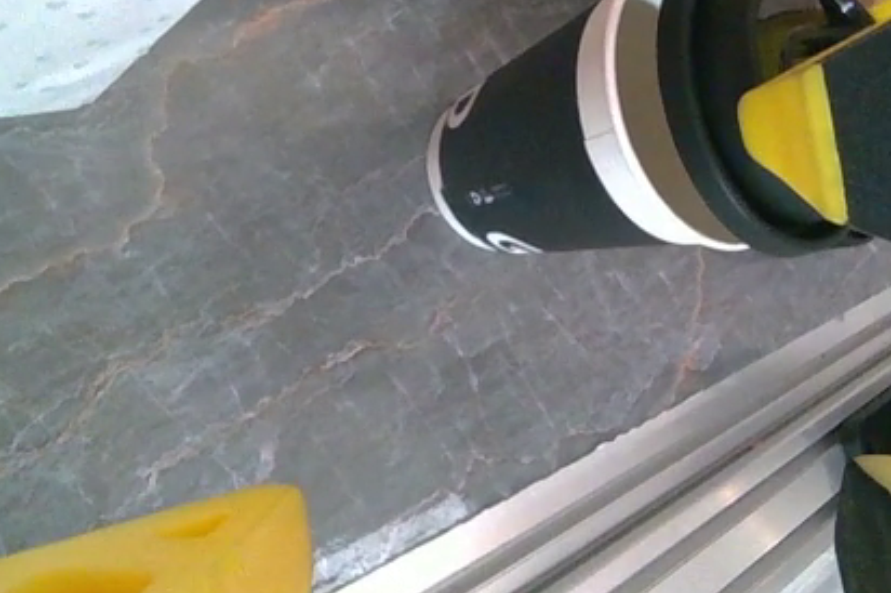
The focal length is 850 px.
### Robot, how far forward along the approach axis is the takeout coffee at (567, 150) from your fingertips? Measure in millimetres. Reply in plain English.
In the pointing direction, the distance still to close between the jaws and the takeout coffee at (567, 150) is 147 mm.

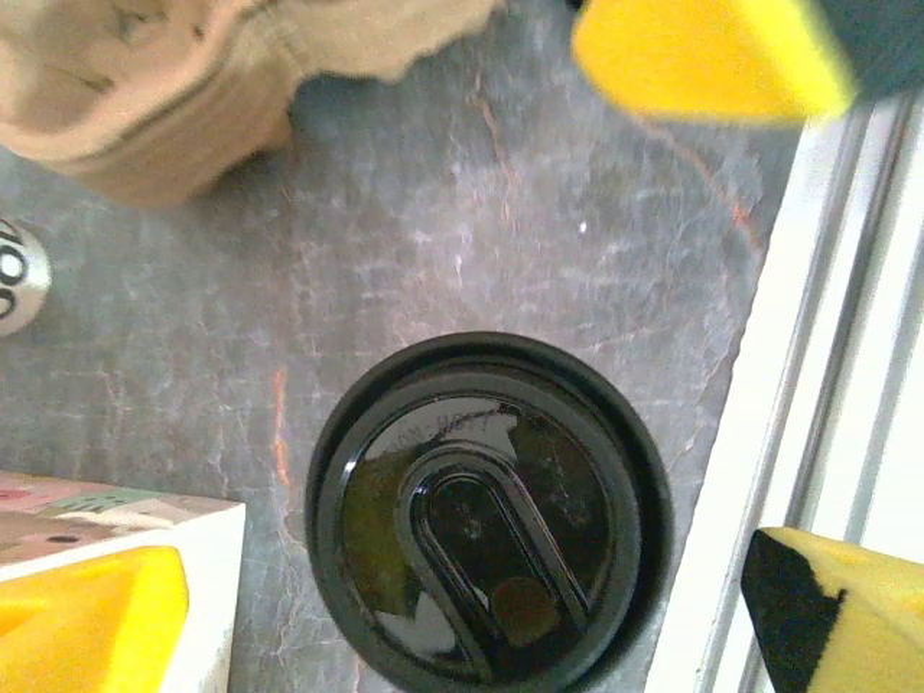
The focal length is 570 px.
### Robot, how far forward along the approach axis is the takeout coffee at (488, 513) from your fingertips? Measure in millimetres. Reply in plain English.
In the pointing direction, the distance still to close between the jaws and the takeout coffee at (488, 513) is 29 mm.

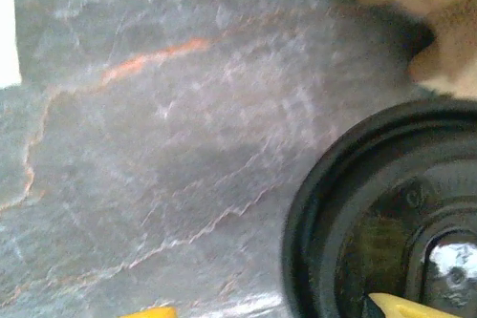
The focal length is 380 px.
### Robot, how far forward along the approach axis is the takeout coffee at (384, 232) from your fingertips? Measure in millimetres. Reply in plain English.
In the pointing direction, the distance still to close between the jaws and the takeout coffee at (384, 232) is 18 mm.

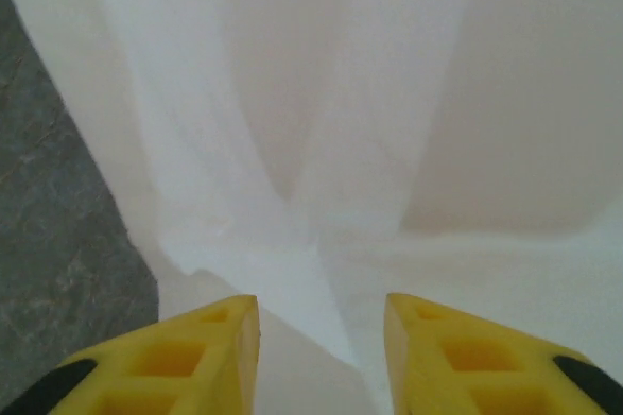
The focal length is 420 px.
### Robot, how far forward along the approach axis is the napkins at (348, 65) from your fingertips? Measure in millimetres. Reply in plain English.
In the pointing direction, the distance still to close between the jaws and the napkins at (348, 65) is 129 mm.

